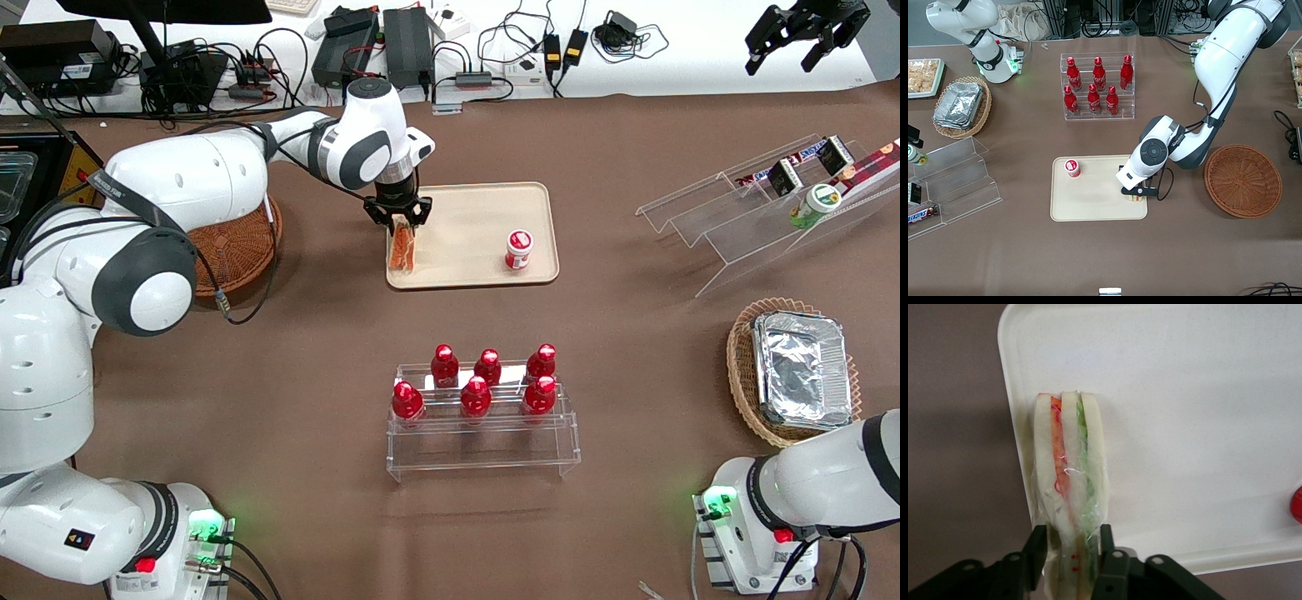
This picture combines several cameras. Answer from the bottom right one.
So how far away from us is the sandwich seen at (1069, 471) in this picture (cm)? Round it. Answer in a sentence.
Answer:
In camera coordinates, the sandwich seen at (1069, 471) has a depth of 15 cm.
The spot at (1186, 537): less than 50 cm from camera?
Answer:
Yes.
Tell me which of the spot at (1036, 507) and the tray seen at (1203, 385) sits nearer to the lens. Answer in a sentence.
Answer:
Out of the spot at (1036, 507) and the tray seen at (1203, 385), closest to the camera is the spot at (1036, 507).
